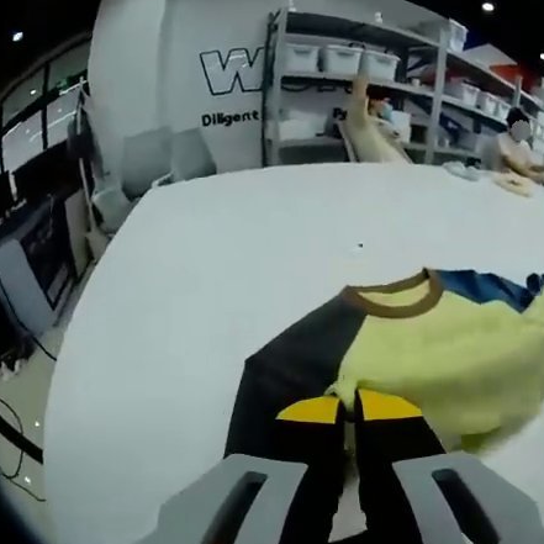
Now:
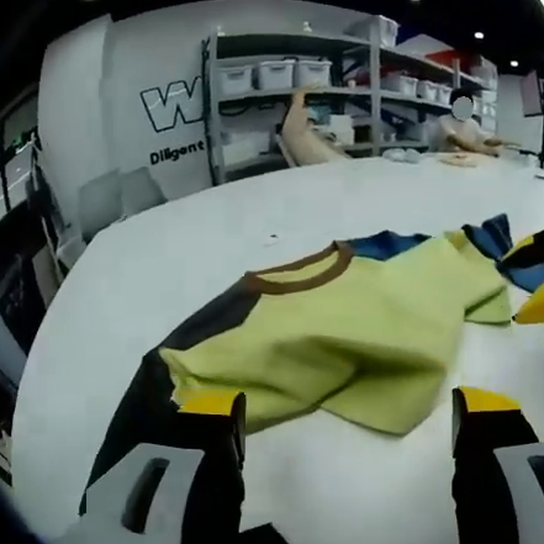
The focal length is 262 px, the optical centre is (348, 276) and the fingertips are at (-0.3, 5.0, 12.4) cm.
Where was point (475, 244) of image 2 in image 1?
[543, 298]
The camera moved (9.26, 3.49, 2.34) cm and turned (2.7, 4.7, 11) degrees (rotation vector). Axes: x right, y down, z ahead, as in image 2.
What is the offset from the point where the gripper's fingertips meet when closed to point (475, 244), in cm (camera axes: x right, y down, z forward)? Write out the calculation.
Match in image 1: (543, 298)
Lens distortion: too large to triangulate
Depth: about 31.3 cm
Right of the camera: about 16.6 cm
Down from the camera: about -4.1 cm
Offset = (right, down, depth) - fingertips = (16.6, -4.1, 31.3) - (-0.3, 5.0, 12.4) = (16.9, -9.1, 18.9) cm
Would the fingertips close on that exact spot? no
